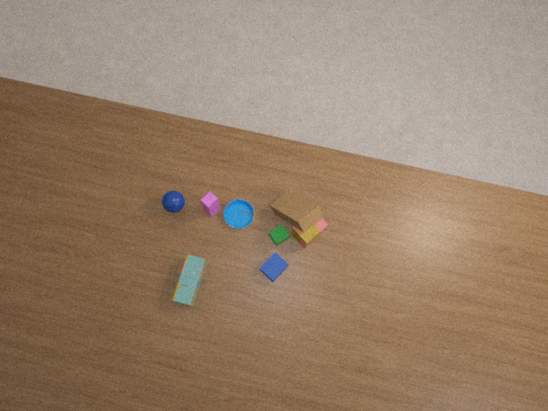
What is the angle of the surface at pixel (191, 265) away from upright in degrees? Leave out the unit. 90
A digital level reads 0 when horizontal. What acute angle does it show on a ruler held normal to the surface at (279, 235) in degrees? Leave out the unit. 89
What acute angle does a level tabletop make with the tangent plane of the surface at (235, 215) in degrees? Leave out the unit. 0
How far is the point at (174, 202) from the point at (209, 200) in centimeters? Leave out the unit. 9
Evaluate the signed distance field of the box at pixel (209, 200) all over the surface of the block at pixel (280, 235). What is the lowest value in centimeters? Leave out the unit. 14
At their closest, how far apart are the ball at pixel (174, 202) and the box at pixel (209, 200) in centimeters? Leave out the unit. 5
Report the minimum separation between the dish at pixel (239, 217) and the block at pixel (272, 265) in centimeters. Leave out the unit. 10
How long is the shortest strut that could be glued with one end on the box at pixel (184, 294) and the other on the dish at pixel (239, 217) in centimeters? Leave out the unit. 11
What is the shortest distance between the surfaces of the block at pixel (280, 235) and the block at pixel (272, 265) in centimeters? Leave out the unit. 2
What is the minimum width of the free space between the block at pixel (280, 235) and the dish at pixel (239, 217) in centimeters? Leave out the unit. 5
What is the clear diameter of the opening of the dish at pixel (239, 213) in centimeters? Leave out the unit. 7
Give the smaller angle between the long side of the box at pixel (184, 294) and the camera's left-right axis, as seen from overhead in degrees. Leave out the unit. 76
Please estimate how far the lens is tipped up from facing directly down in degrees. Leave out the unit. 20
